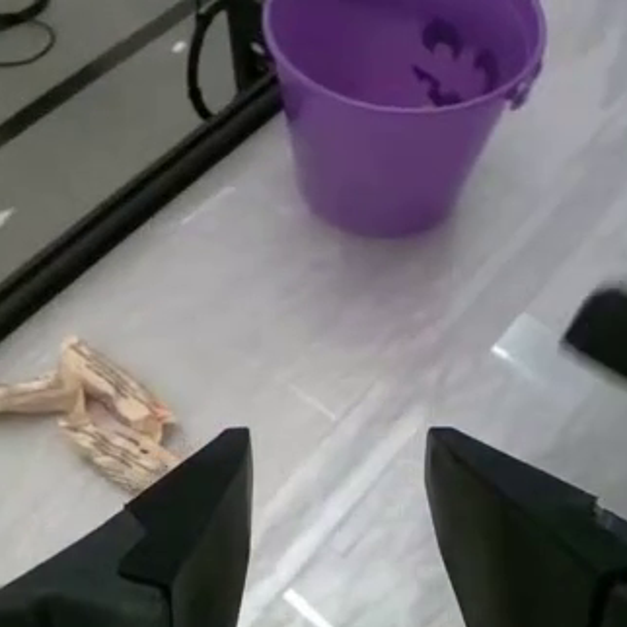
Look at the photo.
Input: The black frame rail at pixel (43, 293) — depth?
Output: 0.388 meters
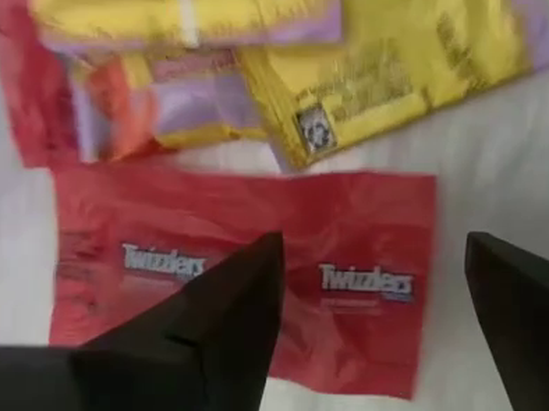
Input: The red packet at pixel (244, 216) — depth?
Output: 0.126 meters
